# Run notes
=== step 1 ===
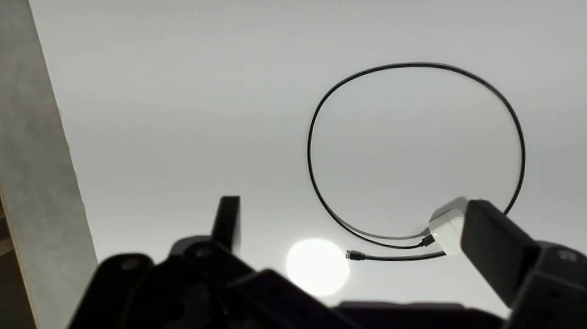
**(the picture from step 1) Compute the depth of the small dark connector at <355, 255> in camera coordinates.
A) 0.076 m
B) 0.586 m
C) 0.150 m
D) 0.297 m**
B

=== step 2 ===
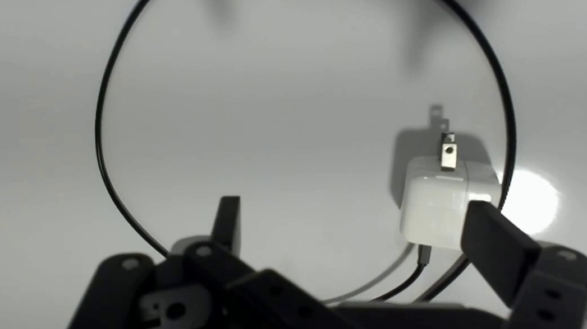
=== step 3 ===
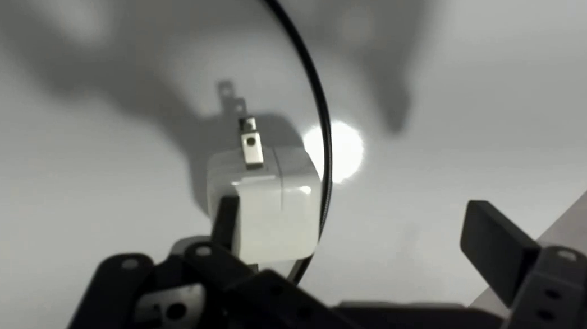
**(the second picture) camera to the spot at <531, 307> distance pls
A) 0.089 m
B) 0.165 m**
A

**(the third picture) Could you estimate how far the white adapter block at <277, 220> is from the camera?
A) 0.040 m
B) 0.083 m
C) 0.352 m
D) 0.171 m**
D

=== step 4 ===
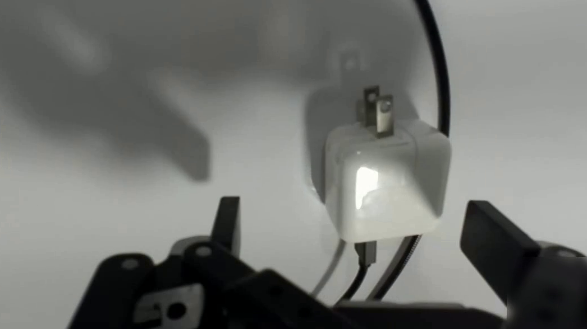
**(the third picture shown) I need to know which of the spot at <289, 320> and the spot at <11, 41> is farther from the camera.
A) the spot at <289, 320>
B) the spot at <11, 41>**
B

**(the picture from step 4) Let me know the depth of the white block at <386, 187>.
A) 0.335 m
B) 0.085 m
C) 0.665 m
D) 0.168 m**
D

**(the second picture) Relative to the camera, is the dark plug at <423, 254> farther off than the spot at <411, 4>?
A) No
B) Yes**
B

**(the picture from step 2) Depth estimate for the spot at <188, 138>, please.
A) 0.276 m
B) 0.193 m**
A

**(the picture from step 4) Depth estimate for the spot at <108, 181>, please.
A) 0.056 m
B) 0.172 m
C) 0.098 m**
B

